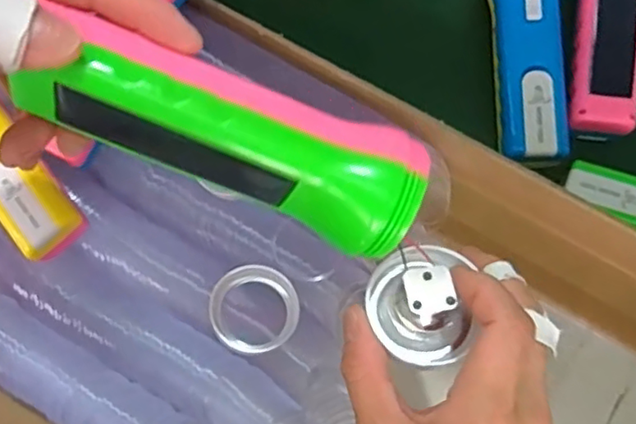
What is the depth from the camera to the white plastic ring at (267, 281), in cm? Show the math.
Edges: (255, 264), (255, 356)
Physical span parallel to the image plane ≈ 5.8 cm
Span in pixels = 356 - 264 = 92 px
Focal length ≈ 610 px
Distance = focal length · physical span / span in pixels = 610 · 5.8 / 92 = 38.5 cm
